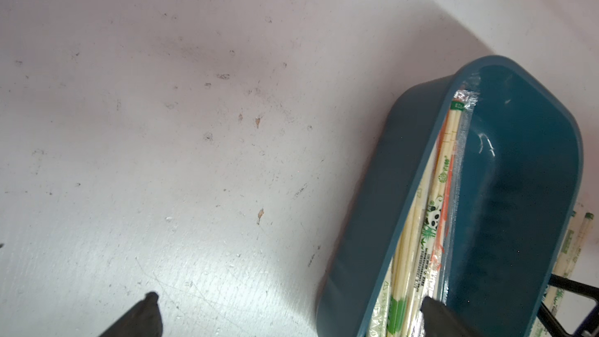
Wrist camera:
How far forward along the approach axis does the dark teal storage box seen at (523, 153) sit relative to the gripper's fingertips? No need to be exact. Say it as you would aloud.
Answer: sixteen centimetres
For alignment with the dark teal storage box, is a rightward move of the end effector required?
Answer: yes
